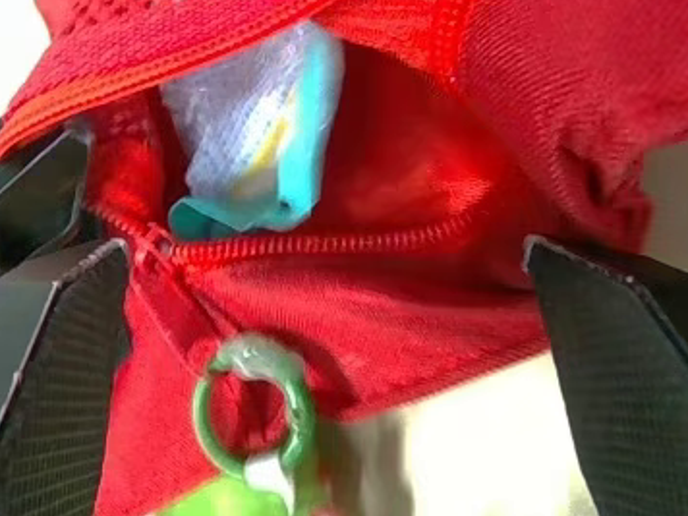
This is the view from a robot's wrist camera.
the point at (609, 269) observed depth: 8.5 cm
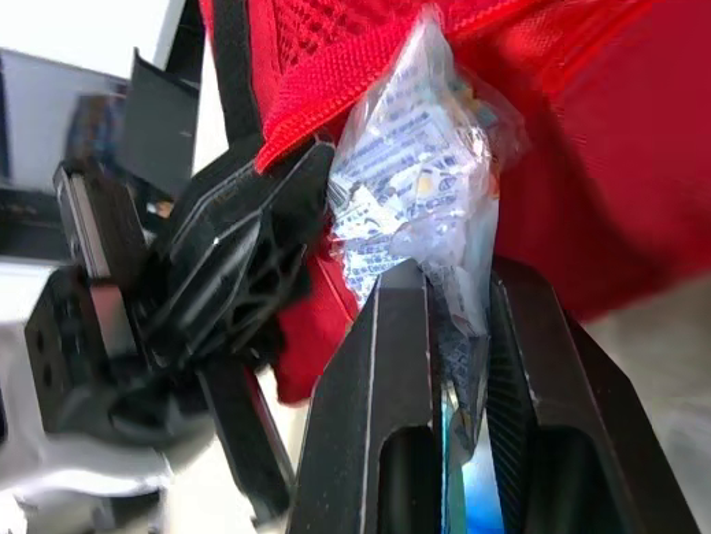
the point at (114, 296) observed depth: 13.8 cm
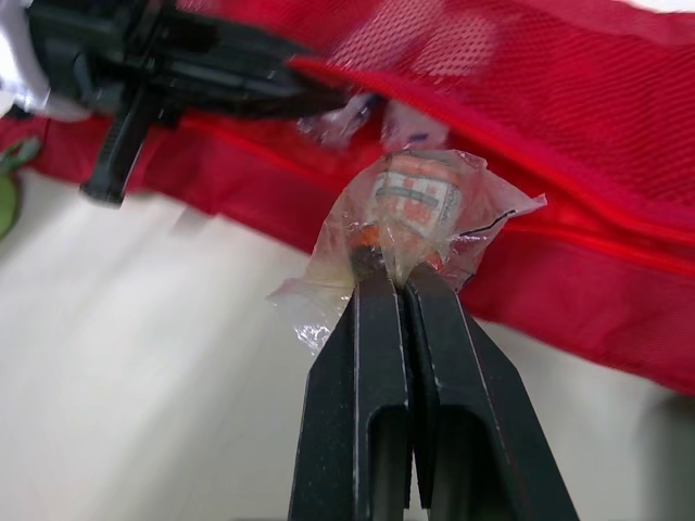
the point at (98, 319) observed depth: 18.2 cm
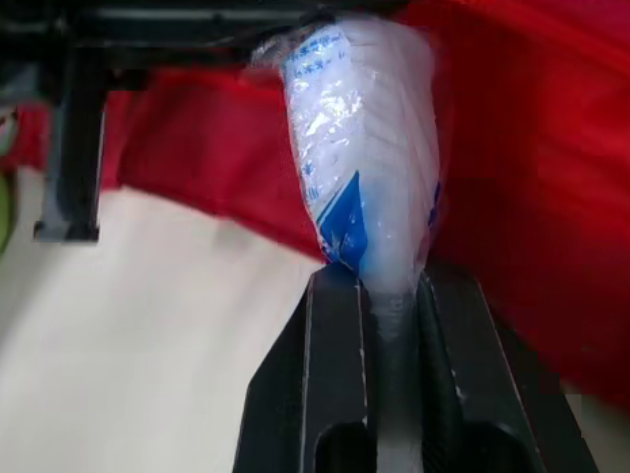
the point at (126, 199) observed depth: 21.4 cm
